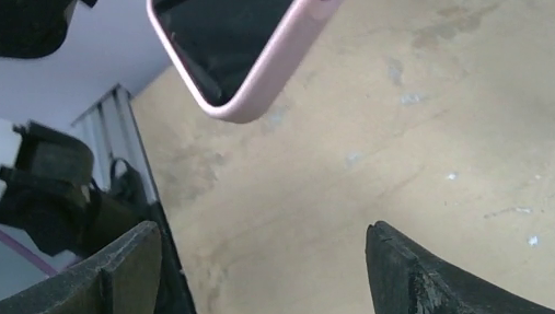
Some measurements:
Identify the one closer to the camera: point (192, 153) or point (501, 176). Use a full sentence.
Checking point (192, 153) against point (501, 176), the one with less depth is point (501, 176).
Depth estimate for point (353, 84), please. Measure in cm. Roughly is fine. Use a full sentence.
In camera coordinates, point (353, 84) has a depth of 44 centimetres.
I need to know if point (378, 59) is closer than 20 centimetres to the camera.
No
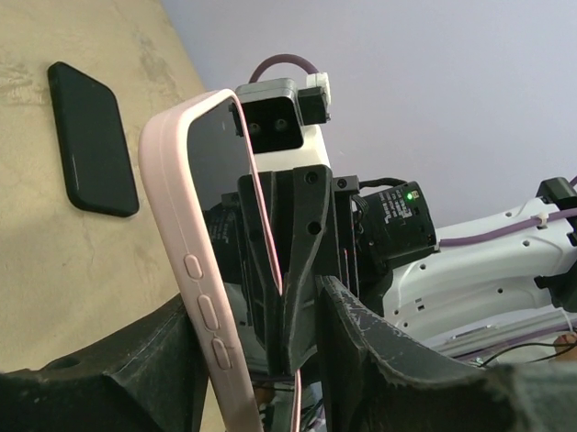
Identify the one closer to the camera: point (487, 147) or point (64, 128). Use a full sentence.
Checking point (487, 147) against point (64, 128), the one with less depth is point (64, 128).
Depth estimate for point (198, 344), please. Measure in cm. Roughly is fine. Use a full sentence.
In camera coordinates, point (198, 344) has a depth of 11 centimetres.
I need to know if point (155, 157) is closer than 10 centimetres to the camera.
Yes
